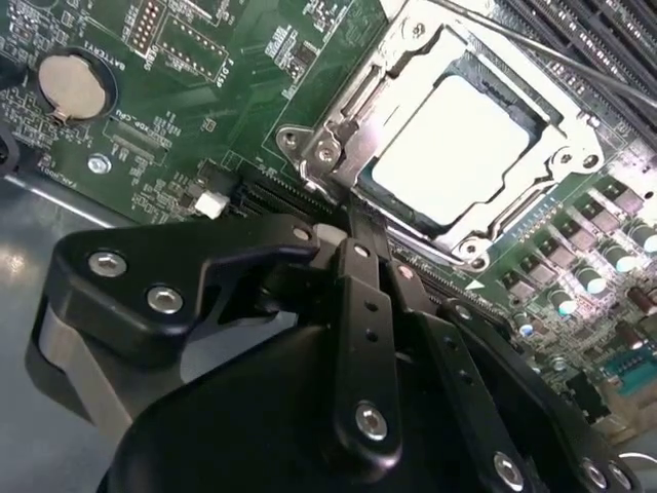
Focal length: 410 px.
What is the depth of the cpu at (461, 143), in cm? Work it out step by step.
Actual span: about 4.4 cm
Opposite edges: (412, 207), (494, 102)
Span in the image = sqrt((494 - 412)^2 + (207 - 102)^2) = 133 px
Distance = focal length * actual span / span in the image = 410 * 4.4 / 133 = 13.6 cm
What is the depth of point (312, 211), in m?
0.159
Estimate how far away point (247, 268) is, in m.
0.100
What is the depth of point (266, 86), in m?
0.135
